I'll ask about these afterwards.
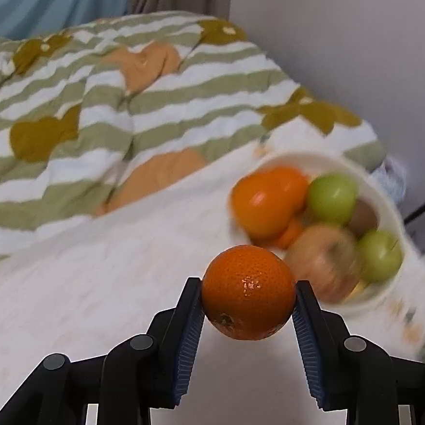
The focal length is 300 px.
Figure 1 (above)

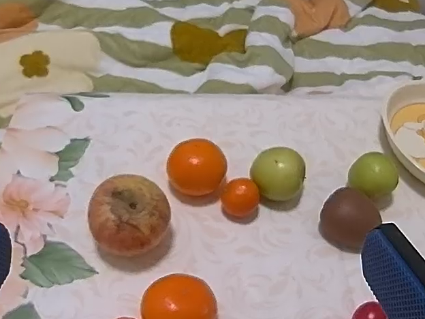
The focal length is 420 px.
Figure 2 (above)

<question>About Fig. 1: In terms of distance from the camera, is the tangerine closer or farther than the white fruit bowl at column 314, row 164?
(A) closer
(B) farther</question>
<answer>A</answer>
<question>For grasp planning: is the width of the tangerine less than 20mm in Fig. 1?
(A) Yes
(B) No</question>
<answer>B</answer>
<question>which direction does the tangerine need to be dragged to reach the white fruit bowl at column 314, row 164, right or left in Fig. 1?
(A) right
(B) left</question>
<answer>A</answer>
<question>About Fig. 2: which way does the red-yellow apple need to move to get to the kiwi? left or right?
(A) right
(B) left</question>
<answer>A</answer>
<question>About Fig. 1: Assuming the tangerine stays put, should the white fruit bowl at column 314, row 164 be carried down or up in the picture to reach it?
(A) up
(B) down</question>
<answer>B</answer>
